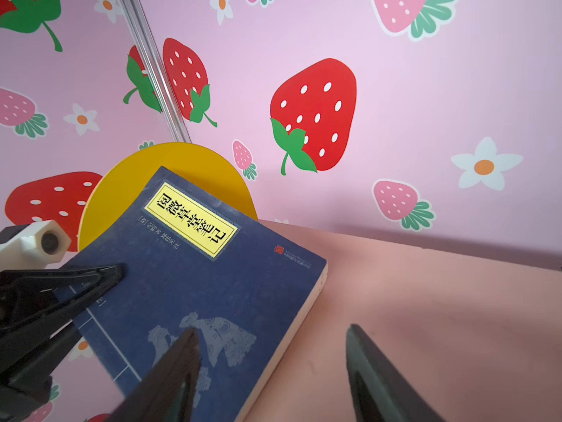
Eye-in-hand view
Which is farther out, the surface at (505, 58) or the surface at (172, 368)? the surface at (505, 58)
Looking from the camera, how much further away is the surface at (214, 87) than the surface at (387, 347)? 0.39 m
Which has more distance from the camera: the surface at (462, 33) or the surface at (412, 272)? the surface at (462, 33)
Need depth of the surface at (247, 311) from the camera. 0.15 m
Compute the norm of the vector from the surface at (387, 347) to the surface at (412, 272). 0.06 m
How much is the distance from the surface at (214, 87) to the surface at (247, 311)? 0.51 m
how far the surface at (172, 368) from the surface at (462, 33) 0.37 m
